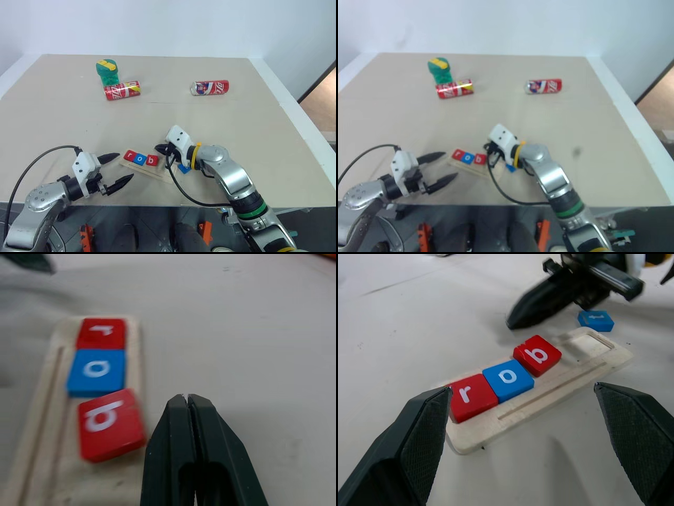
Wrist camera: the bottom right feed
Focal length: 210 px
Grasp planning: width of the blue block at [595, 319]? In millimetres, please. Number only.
35
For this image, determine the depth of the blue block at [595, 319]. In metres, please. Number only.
0.216
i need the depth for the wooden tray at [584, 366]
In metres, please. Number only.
0.174
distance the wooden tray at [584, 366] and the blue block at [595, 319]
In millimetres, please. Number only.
72
